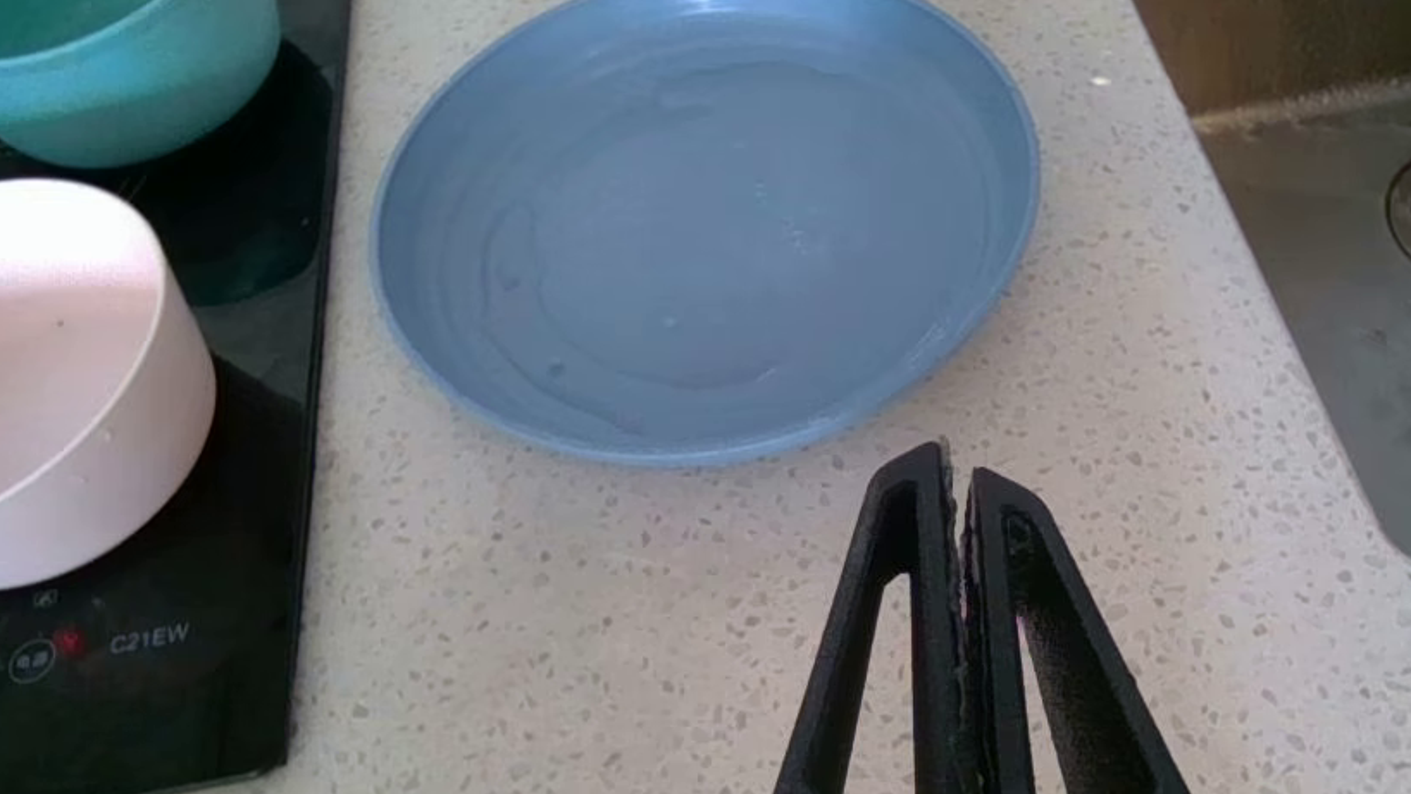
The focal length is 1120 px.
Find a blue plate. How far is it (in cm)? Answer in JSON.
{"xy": [717, 178], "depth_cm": 36.4}
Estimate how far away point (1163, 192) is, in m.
0.356
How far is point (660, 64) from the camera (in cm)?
38.9
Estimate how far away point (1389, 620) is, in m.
0.279
